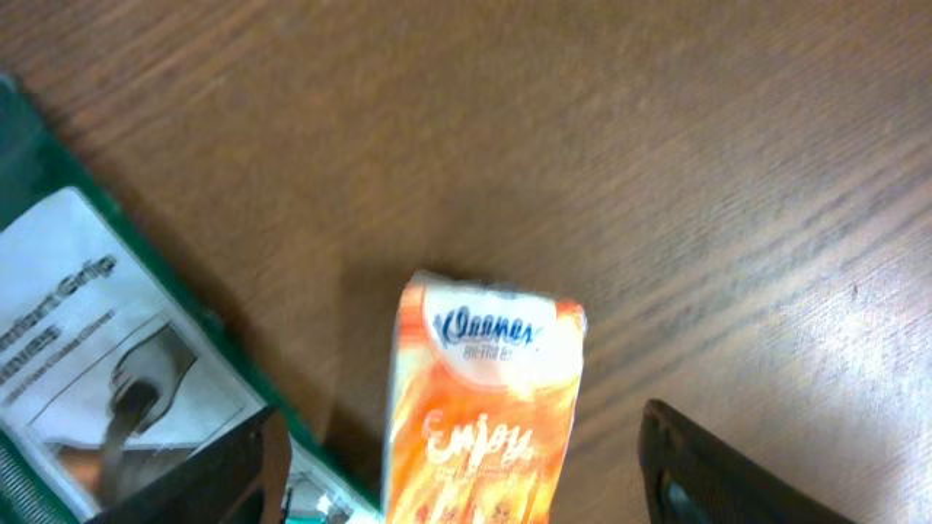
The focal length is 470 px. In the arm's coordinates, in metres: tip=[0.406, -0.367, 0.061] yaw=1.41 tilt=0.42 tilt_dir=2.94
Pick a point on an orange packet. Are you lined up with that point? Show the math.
Orange packet: at (487, 364)
Where the gripper would land: (462, 383)
Gap right in the picture ≈ 0.006 m
Gap up in the picture ≈ 0.005 m
Picture right, in the arm's axes = (cos(yaw), sin(yaw)) = (cos(1.41), sin(1.41)) = (0.160, 0.987)
Picture up, in the arm's axes = (-sin(yaw), cos(yaw)) = (-0.987, 0.160)
Move = gap right × picture right + gap up × picture up = 0.006 × (0.160, 0.987) + 0.005 × (-0.987, 0.160) = (-0.004, 0.007) m
New position = tip + move = (0.406, -0.367) + (-0.004, 0.007) = (0.402, -0.360) m
Distance to move = √((-0.004)² + 0.007²) = 0.008 m
Lined up (within 0.02 m)? 0.008 < 0.02, so yes
